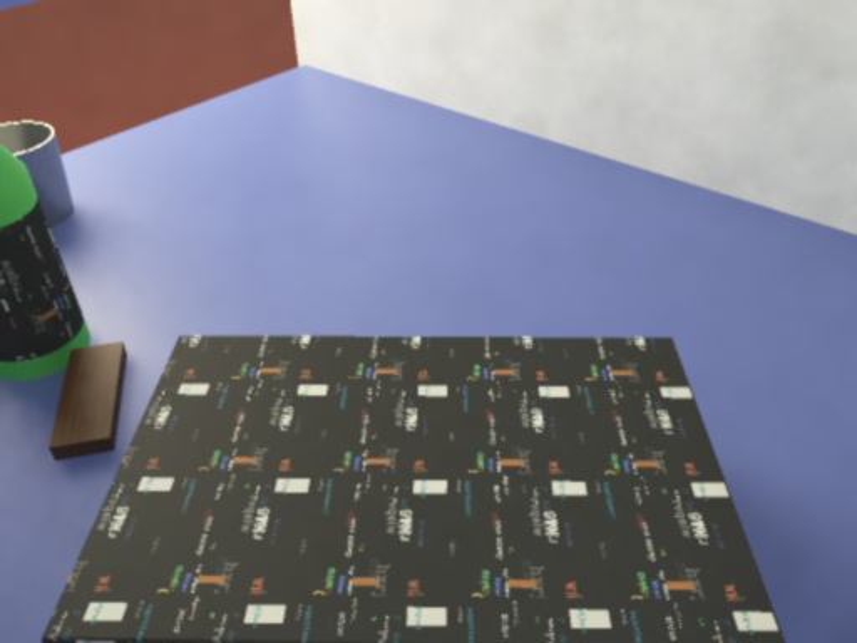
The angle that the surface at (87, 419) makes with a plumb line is 90 degrees.
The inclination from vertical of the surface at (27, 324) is 0 degrees.
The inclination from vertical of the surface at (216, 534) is 90 degrees.
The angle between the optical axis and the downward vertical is 52 degrees.
